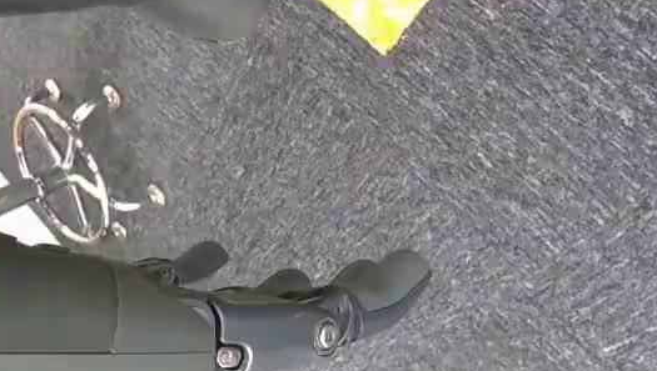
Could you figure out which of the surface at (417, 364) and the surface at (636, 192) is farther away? the surface at (417, 364)
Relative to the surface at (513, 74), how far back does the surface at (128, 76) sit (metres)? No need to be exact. 0.37 metres
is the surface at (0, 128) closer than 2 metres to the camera yes
